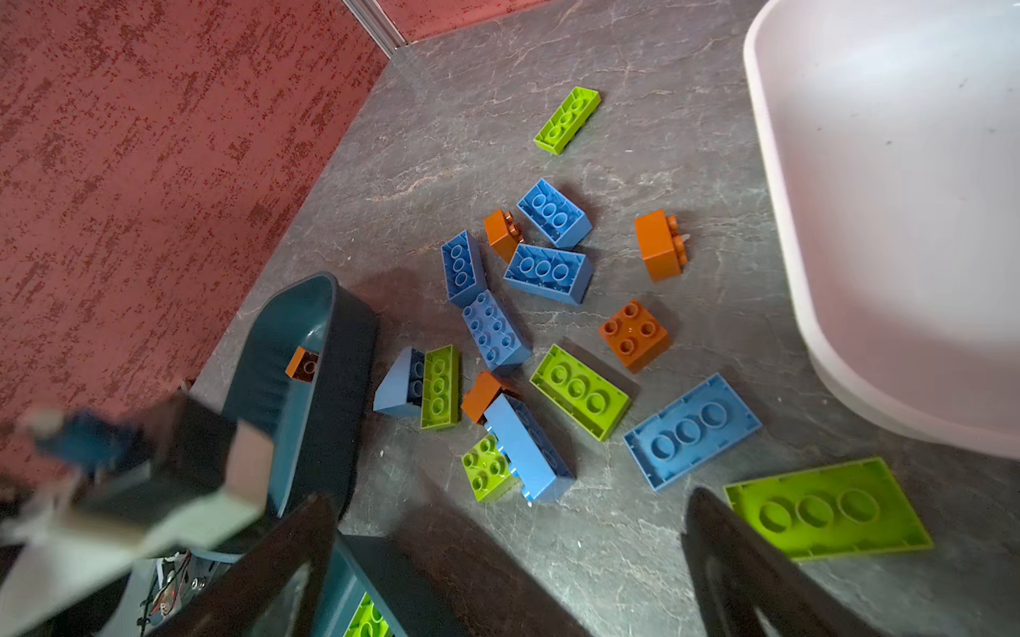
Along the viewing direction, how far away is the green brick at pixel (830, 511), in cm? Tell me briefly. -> Close to 15.6 centimetres.
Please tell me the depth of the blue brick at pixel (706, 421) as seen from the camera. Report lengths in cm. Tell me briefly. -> Close to 19.6 centimetres.
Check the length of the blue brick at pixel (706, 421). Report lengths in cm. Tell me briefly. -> Looks like 6.4 centimetres.
